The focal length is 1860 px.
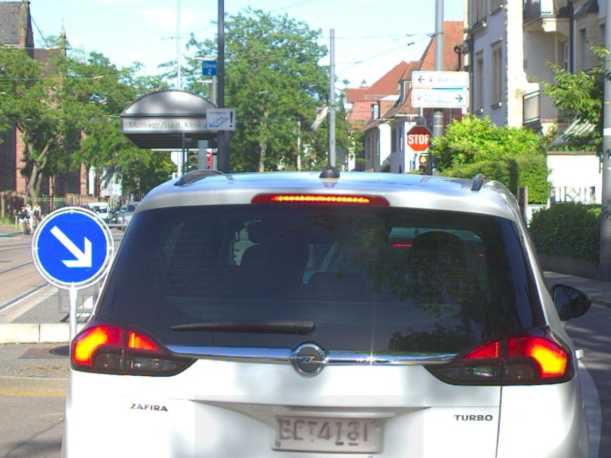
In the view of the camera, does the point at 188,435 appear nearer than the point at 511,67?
Yes

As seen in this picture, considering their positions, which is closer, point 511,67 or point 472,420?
point 472,420

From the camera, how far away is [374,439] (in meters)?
5.84

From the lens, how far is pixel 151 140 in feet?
116

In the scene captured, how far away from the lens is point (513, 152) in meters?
56.9

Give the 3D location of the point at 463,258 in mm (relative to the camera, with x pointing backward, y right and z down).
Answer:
(-5968, 508, 94)

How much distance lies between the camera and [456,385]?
575 centimetres

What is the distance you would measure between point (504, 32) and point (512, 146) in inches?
603

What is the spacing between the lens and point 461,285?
5.89 metres

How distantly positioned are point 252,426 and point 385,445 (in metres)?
0.43

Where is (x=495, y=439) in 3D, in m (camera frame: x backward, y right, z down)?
(-5.83, 0.60, 0.66)

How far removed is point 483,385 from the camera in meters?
5.73

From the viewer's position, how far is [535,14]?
66848 mm

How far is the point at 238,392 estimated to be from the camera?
584 centimetres

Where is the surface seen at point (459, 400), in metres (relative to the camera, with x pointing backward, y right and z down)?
(-5.77, 0.48, 0.53)

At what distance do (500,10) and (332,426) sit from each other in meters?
69.2

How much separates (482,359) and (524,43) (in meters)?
62.3

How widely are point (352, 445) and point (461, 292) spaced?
1.97ft

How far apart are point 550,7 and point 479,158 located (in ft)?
34.8

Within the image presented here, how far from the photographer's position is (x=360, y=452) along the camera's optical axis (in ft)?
19.2
